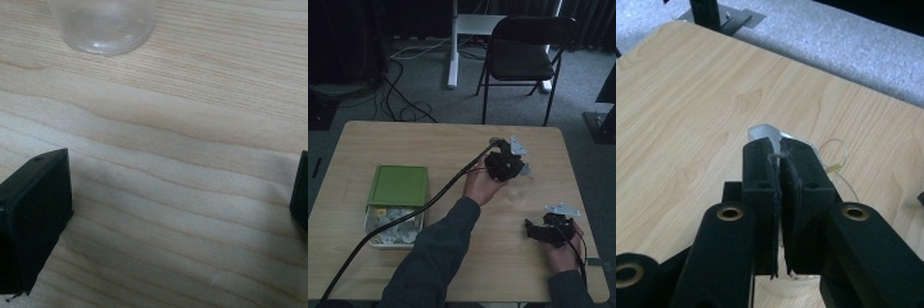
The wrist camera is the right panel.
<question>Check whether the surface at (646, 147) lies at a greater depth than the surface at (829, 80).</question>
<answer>No</answer>
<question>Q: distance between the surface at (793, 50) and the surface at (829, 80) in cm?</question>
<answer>Approximately 104.8 cm.</answer>
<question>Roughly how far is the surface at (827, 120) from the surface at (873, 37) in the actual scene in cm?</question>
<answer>Roughly 120.5 cm.</answer>
